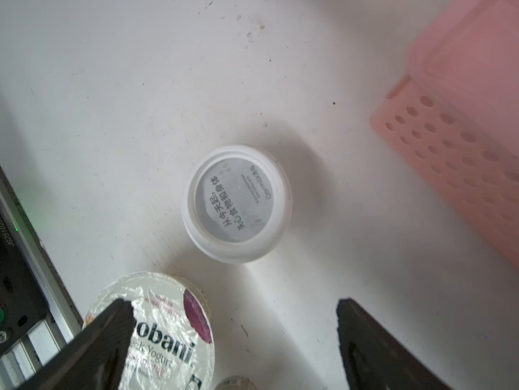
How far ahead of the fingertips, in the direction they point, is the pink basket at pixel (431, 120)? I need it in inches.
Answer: 4 in more.
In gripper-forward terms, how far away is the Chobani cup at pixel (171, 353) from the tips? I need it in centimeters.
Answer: 3 cm along the approach axis.
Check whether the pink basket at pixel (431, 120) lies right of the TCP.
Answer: yes
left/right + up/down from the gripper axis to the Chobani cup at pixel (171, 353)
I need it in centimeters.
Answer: You'd move 4 cm to the left and 8 cm down.
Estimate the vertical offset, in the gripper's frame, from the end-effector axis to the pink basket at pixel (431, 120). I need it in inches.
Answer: In the tool frame, the vertical correction needed to align with the pink basket at pixel (431, 120) is 2 in up.
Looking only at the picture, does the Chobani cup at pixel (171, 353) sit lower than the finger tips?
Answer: Yes.
